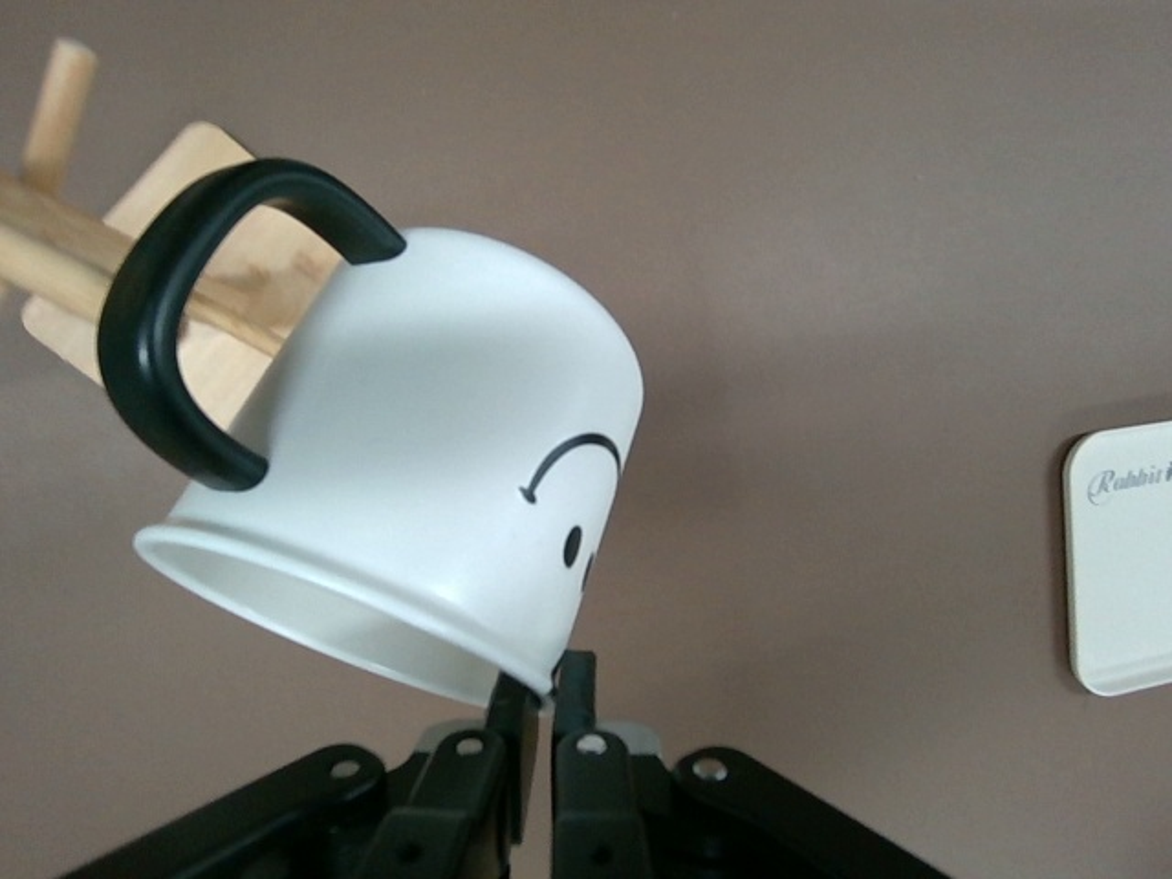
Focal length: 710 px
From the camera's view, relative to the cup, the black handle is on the left.
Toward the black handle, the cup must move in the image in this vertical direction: up.
